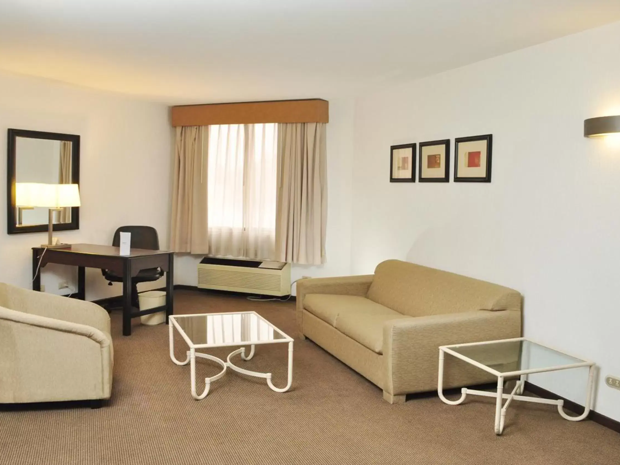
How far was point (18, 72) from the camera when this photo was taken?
4977mm

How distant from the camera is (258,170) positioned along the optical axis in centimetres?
637

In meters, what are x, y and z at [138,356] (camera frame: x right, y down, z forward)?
(-1.27, 0.92, 4.31)

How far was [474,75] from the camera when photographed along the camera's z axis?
4139mm

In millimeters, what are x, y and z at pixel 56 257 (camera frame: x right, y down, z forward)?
(-2232, 225, 5146)

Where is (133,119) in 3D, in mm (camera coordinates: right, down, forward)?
(-1903, -1219, 6277)

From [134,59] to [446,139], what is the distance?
7.94ft

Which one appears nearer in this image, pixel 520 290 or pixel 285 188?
pixel 520 290

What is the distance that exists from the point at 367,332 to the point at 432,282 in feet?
2.57

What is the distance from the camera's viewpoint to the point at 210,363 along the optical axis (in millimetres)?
4144

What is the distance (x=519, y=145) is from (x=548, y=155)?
28 centimetres

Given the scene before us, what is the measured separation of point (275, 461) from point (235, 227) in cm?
407

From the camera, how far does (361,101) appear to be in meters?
5.74

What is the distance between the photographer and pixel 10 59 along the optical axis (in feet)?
14.5

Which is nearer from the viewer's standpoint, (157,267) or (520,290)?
(520,290)

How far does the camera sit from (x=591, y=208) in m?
3.20

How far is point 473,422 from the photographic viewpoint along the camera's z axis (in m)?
3.16

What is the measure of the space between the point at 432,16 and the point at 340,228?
3213mm

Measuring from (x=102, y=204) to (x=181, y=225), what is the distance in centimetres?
94

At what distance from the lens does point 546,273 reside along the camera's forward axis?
352 cm

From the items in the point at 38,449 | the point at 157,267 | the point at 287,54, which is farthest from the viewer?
the point at 157,267

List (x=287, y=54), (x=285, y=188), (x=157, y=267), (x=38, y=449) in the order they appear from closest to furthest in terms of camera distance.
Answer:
(x=38, y=449)
(x=287, y=54)
(x=157, y=267)
(x=285, y=188)

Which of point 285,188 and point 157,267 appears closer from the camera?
point 157,267
